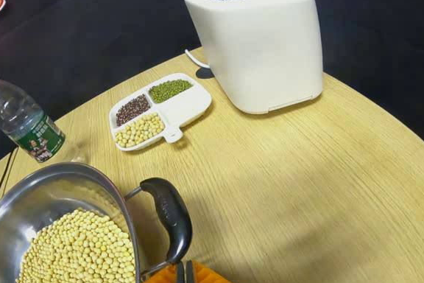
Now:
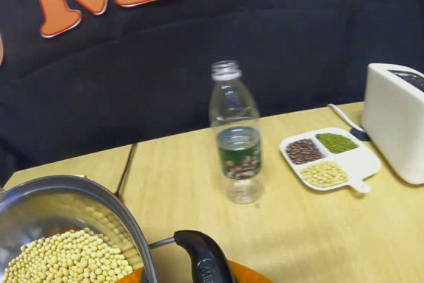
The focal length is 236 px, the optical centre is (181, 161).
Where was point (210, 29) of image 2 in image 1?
[39, 23]
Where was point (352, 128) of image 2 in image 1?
[200, 67]
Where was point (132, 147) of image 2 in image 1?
[14, 151]
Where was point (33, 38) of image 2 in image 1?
out of view
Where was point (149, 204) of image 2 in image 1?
hidden
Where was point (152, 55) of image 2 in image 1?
[1, 65]
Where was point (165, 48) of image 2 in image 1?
[8, 55]
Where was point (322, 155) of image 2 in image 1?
[147, 109]
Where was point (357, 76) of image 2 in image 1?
hidden
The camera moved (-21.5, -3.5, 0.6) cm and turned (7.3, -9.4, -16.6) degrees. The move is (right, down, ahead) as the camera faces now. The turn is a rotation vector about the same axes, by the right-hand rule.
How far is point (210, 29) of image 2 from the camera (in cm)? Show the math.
Match in image 1: (39, 23)
Lens distortion: too large to triangulate
Depth by eye: about 46.0 cm
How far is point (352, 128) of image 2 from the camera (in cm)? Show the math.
Match in image 1: (200, 67)
Lens distortion: too large to triangulate
Depth by eye: about 40.0 cm
